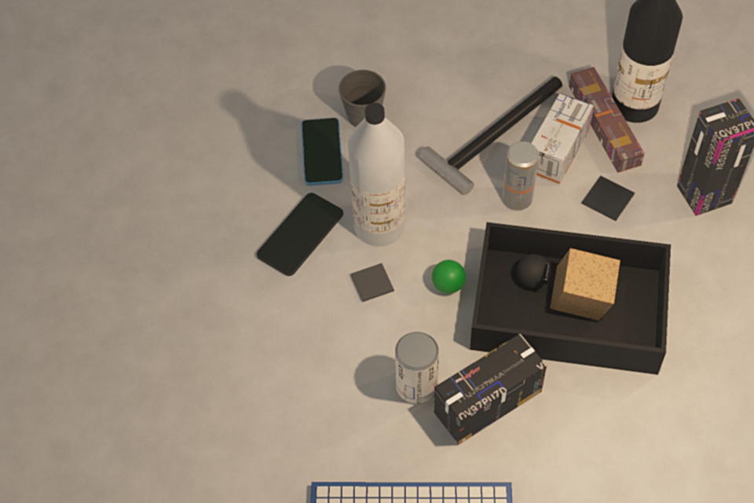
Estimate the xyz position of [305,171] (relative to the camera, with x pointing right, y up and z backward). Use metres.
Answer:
(-0.127, 0.140, -2.182)

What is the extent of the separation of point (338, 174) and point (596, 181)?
17.72 inches

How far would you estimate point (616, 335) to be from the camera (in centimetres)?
199.7

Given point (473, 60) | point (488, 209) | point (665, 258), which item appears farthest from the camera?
point (473, 60)

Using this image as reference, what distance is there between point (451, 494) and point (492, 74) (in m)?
0.834

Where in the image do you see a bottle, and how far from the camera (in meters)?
(377, 178), 1.938 meters

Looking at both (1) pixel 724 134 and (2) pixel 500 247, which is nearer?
(1) pixel 724 134

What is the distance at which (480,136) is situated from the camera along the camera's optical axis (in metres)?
2.194

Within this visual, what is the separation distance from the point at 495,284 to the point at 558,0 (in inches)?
25.92

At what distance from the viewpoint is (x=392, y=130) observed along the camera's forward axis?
1.901m

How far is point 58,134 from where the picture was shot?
7.383ft

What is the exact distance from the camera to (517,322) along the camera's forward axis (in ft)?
6.610

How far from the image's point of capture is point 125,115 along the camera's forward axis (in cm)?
227.0

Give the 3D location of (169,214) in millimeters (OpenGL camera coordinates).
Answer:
(-361, 65, -2150)

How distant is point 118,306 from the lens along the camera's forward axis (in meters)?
2.054

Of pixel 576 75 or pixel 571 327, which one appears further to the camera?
pixel 576 75

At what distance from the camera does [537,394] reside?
1.946 m

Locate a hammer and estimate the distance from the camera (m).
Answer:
(485, 138), 2.190 m

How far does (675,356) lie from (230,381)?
71.2 cm
